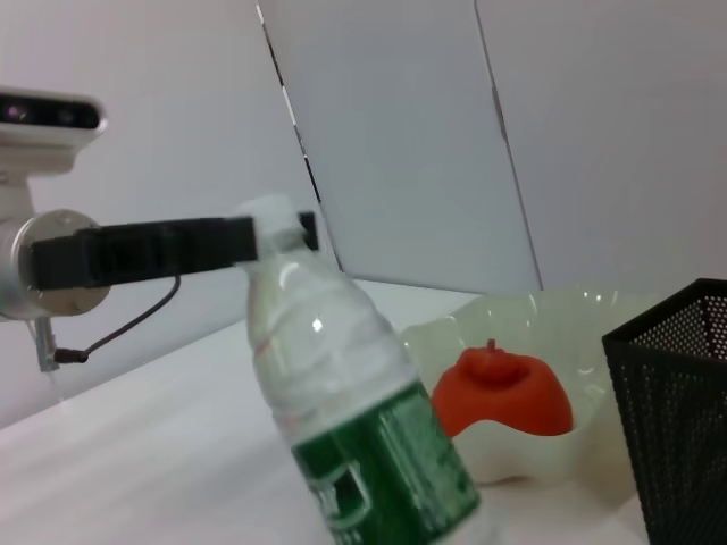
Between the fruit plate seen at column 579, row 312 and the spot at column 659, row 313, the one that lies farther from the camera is the fruit plate seen at column 579, row 312.
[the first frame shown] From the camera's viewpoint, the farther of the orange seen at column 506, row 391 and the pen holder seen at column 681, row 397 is the orange.
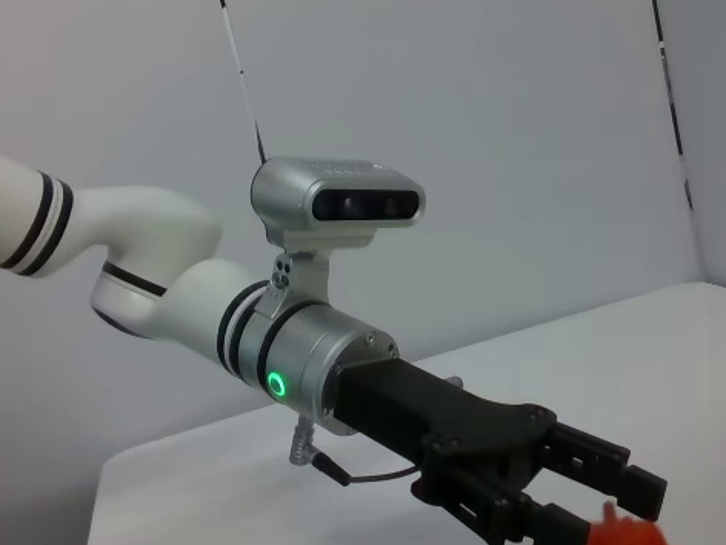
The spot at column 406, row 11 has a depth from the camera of 84 centimetres.
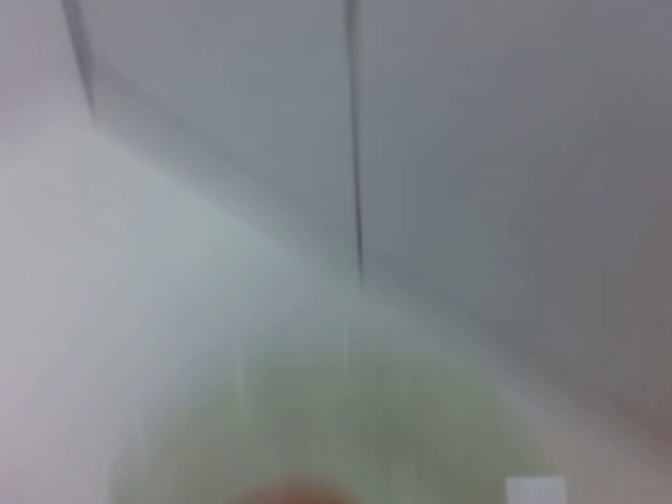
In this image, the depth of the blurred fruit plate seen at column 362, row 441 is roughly 43 centimetres.
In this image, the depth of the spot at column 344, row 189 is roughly 56 centimetres.
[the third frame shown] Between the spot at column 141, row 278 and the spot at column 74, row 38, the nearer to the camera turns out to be the spot at column 141, row 278.
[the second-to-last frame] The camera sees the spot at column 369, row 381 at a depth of 44 centimetres.
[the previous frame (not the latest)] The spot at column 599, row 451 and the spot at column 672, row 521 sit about 13 centimetres from each other.
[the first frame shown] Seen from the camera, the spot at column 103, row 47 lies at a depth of 82 centimetres.
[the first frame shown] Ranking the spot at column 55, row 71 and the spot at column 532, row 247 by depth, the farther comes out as the spot at column 55, row 71.
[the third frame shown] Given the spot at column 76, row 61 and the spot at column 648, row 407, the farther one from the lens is the spot at column 76, row 61.
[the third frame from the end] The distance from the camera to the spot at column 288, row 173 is 95 centimetres.
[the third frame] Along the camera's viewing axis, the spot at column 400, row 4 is 43 centimetres out.
